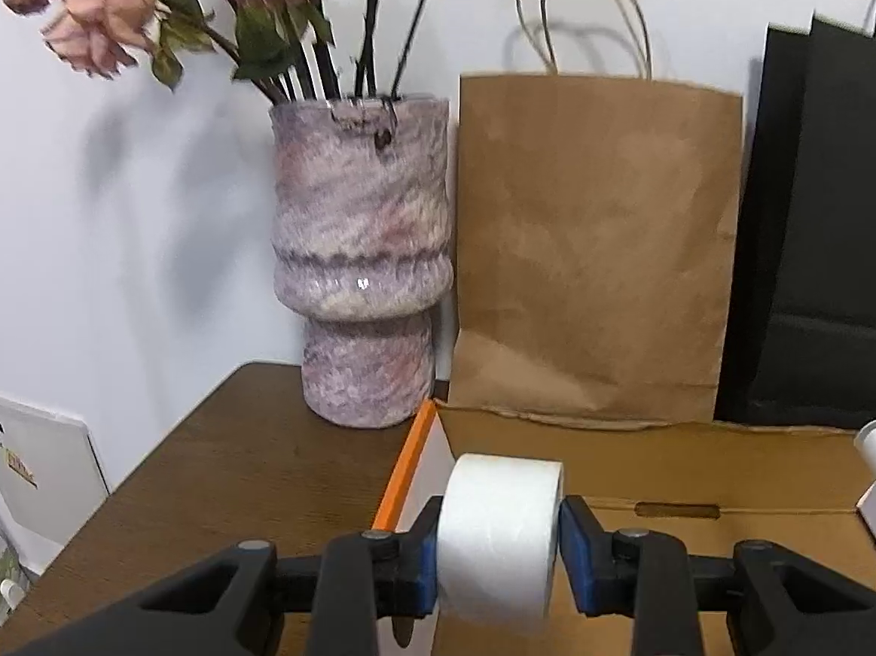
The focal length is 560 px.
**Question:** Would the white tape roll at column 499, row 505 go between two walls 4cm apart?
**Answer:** Yes.

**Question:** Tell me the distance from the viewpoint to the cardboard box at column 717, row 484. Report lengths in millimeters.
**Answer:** 347mm.

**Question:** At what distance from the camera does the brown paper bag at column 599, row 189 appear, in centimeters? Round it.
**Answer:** 38cm.

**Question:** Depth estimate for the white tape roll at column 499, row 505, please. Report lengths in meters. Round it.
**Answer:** 0.12m.

